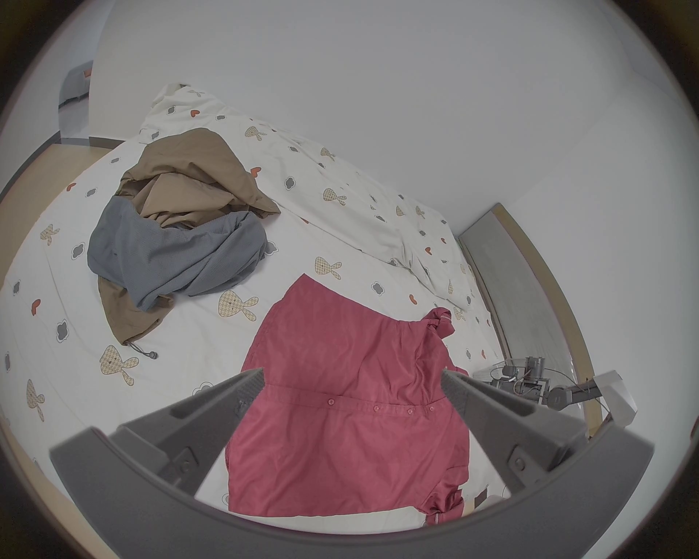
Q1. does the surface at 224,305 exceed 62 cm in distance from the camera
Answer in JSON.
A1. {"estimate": false}

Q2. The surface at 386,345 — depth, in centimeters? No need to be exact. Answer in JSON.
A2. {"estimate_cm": 46}

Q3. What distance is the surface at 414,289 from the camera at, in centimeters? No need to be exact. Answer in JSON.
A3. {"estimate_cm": 67}

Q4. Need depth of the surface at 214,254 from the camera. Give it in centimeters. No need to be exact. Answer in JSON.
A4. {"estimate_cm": 28}

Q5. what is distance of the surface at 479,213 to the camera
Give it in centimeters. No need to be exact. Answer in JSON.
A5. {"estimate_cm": 117}

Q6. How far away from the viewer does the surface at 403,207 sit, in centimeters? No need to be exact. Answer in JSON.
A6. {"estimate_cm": 88}

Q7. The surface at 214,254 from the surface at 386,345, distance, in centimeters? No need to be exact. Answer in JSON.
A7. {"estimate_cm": 43}

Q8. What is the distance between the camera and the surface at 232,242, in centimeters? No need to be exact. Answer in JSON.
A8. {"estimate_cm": 30}

